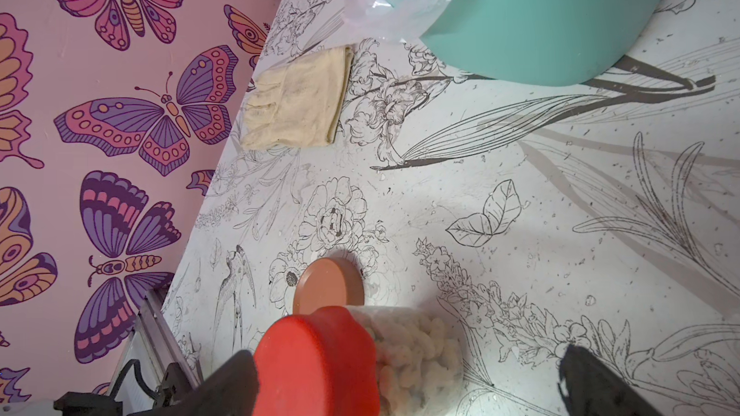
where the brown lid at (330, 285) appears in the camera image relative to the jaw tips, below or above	above
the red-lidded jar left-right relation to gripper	left
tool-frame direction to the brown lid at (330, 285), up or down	down
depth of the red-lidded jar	5.8 inches
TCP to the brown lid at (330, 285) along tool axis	6.8 inches
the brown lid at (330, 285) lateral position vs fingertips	left 3.0 inches
